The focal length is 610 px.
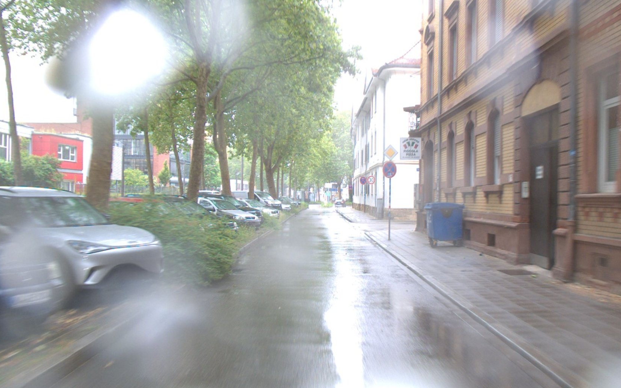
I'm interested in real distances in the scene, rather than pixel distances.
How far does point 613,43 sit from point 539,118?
3615 mm

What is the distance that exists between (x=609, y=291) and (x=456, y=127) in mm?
11355

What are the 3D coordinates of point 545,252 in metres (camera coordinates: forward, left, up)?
(12.59, -4.91, -1.16)

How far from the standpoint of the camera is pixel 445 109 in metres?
21.7

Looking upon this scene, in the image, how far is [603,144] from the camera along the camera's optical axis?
10.2 metres

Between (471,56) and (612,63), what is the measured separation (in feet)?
30.5

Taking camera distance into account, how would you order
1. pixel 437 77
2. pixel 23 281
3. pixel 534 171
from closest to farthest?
1. pixel 23 281
2. pixel 534 171
3. pixel 437 77

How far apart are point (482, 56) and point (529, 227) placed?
584 centimetres

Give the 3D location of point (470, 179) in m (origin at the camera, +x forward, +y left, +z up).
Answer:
(18.65, -4.96, 0.41)

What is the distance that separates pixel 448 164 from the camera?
21.3 m

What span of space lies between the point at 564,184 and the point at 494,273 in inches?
106

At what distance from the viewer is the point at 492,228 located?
51.5 ft

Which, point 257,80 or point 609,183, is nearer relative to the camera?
point 609,183

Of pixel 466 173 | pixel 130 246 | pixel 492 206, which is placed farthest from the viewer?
pixel 466 173

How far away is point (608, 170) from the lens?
33.2 ft

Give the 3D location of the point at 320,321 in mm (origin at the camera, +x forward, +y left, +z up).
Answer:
(7345, -128, -1471)

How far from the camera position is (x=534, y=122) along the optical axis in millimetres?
13332

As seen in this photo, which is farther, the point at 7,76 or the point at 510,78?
the point at 7,76

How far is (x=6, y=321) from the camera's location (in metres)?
6.36

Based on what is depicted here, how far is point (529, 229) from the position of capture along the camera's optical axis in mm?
13349

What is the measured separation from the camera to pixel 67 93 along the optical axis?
1637 inches

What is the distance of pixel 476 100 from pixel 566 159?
6.84 meters

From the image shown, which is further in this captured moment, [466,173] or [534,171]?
[466,173]
